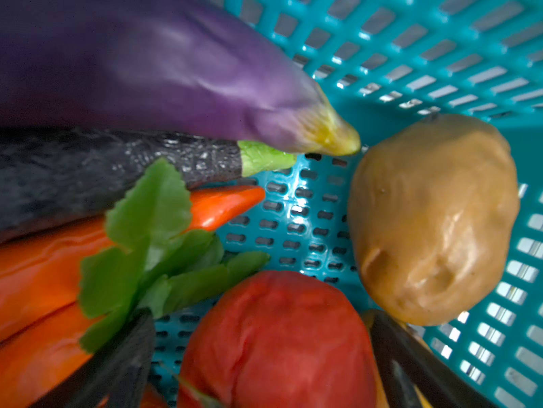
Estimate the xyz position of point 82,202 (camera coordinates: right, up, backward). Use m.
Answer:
(-0.054, 0.001, -0.063)

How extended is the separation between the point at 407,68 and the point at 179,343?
0.154m

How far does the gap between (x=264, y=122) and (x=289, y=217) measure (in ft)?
0.190

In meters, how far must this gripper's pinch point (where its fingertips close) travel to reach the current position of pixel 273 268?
0.031

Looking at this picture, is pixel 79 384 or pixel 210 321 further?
pixel 210 321

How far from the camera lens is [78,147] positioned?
58 mm

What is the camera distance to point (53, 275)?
69 millimetres

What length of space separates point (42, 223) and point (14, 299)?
2.6 cm

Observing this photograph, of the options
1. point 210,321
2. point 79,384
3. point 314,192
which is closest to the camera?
point 79,384

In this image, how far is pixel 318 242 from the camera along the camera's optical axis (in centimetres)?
12.4

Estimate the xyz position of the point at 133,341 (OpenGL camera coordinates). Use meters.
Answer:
(-0.048, -0.044, -0.078)

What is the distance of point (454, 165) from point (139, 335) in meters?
0.120

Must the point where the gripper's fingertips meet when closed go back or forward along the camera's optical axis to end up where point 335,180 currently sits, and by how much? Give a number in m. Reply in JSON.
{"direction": "forward", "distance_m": 0.020}

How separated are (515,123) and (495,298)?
7.7 centimetres

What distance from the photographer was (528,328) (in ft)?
0.357

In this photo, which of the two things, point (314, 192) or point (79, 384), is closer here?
point (79, 384)

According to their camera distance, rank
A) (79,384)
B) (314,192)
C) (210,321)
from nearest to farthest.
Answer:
(79,384) < (210,321) < (314,192)

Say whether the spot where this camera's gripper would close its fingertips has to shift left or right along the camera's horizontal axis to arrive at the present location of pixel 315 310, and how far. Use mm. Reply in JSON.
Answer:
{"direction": "right", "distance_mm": 20}

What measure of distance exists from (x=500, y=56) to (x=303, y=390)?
106mm

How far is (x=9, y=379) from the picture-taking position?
0.222ft

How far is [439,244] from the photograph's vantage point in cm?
8.3

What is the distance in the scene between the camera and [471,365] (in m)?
0.126

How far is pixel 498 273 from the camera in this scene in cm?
9.3

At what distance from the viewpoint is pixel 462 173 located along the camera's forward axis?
7.8 cm

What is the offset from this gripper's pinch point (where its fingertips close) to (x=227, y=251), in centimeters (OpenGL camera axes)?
(-1.6, 2.6, -1.6)

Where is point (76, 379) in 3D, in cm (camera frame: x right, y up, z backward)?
(-5.3, -4.4, -6.1)
